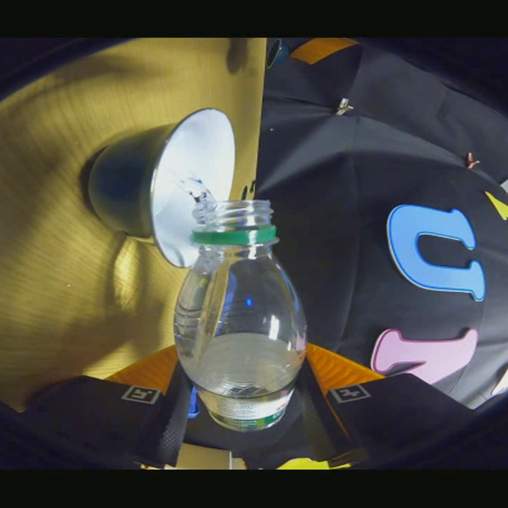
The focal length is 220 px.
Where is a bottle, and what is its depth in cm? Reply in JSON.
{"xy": [239, 327], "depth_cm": 8.7}
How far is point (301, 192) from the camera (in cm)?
51.2
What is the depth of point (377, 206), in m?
0.460
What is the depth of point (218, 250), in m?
0.087
